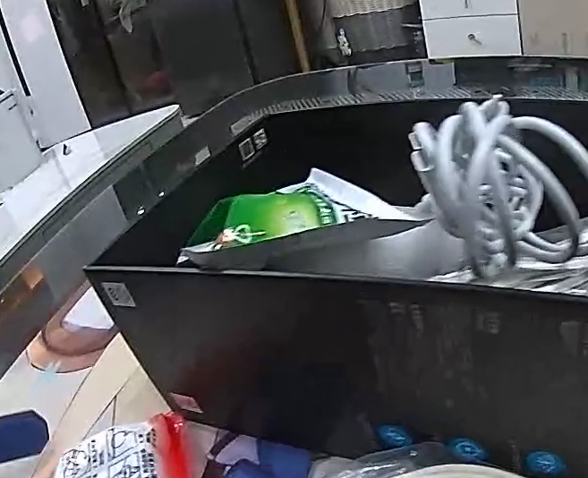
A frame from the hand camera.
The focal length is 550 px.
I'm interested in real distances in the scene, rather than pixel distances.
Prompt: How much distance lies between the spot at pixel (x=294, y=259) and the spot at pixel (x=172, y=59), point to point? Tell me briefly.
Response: Close to 279.6 centimeters.

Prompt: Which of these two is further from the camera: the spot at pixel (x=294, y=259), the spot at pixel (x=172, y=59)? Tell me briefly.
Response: the spot at pixel (x=172, y=59)

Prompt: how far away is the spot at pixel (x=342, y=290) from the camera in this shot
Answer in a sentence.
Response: The depth is 13.1 centimeters.

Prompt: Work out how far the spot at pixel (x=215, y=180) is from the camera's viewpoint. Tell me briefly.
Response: Somewhere near 24.9 centimeters.

